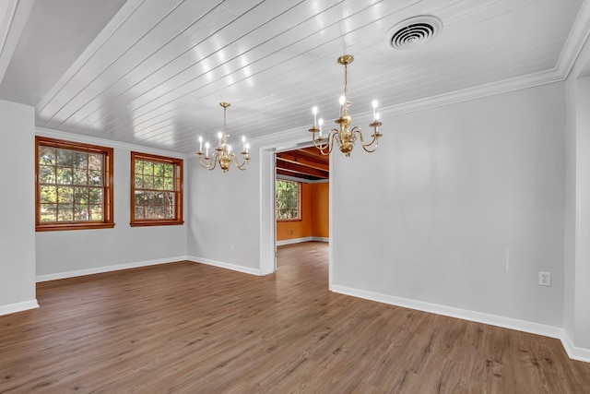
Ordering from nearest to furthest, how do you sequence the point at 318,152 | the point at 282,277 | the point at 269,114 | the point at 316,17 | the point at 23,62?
the point at 316,17 → the point at 23,62 → the point at 269,114 → the point at 282,277 → the point at 318,152

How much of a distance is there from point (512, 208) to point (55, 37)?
163 inches

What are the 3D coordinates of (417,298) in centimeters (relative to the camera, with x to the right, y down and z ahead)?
(145, 120, 351)

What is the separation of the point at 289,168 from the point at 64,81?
570 cm

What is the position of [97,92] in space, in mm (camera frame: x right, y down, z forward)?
(-2088, -1100, 3129)

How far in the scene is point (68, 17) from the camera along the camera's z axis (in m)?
1.89

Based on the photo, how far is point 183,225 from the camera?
6727 millimetres

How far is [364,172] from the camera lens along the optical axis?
3949 mm

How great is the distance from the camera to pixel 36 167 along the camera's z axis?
4.76 m

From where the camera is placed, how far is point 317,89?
305 cm

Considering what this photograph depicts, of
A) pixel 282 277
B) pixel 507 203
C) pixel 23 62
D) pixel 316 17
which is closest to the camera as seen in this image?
pixel 316 17

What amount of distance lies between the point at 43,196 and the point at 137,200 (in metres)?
1.50

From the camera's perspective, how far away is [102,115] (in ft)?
13.0

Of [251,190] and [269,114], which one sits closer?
[269,114]

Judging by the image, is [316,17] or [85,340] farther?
[85,340]

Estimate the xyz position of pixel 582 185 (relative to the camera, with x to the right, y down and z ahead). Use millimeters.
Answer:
(2270, -87, 2342)

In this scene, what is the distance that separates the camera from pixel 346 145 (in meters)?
2.42

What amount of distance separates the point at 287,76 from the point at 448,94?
1.82m

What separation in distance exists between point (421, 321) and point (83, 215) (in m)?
5.71

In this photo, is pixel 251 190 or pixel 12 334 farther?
pixel 251 190

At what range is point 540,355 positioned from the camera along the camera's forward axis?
2.44 metres

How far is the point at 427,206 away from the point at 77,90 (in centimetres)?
402

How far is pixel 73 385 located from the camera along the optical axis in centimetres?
205
